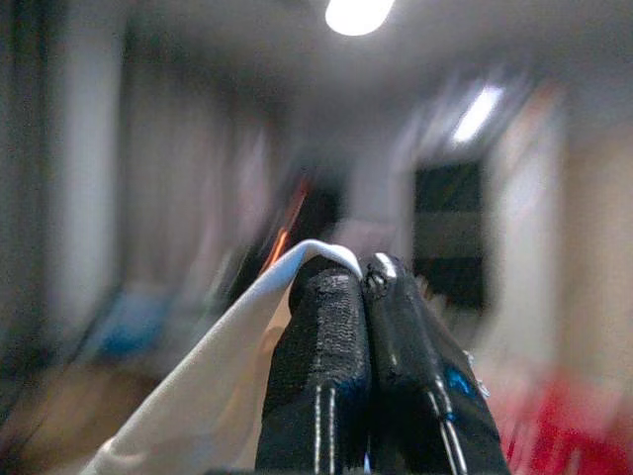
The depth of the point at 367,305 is 0.075 metres.
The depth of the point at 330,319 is 0.066 metres.
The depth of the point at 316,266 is 0.084 metres.
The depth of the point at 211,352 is 0.097 metres.
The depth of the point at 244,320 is 0.097 metres.
